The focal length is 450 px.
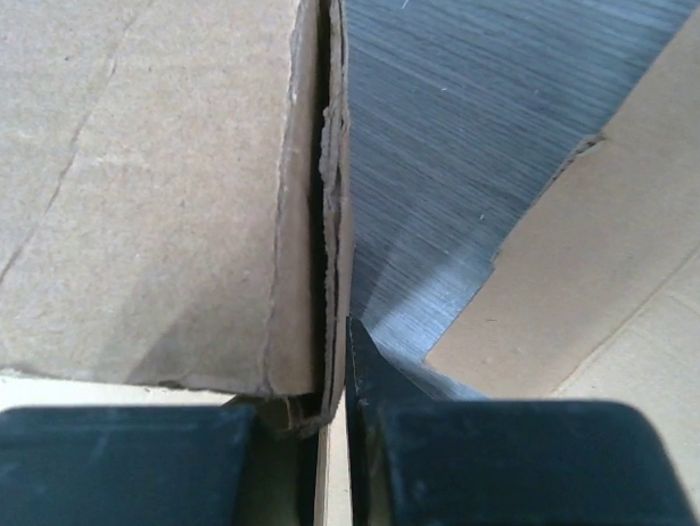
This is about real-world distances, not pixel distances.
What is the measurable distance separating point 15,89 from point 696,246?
21.2 cm

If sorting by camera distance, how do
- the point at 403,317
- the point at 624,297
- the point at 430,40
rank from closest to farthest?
the point at 624,297 < the point at 430,40 < the point at 403,317

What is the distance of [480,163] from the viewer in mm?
201

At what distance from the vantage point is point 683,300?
0.565ft

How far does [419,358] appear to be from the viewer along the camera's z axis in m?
0.23

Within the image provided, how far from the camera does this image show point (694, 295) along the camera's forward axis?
0.559 feet

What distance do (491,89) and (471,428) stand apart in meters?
0.19

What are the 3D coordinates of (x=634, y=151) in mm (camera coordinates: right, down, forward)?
(98, -38, 156)

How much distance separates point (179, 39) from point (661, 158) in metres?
0.16

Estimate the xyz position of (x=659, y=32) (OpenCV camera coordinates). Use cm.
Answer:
(11.1, -8.3, 16.3)

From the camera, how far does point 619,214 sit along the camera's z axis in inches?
6.51

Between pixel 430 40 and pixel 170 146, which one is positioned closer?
pixel 170 146

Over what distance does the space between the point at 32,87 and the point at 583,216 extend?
0.17m

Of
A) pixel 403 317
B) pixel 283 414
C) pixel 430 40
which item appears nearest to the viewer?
pixel 283 414

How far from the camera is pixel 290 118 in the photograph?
85 millimetres

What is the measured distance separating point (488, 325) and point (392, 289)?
0.06 m

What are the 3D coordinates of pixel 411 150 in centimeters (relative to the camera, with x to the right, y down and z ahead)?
(2.9, -5.4, 21.6)

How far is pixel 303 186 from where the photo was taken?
0.297 ft

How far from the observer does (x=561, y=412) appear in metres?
0.03

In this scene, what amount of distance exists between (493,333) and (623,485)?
0.17 meters

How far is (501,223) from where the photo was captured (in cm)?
20.2

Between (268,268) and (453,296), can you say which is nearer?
(268,268)

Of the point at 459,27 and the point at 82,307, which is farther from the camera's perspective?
the point at 459,27
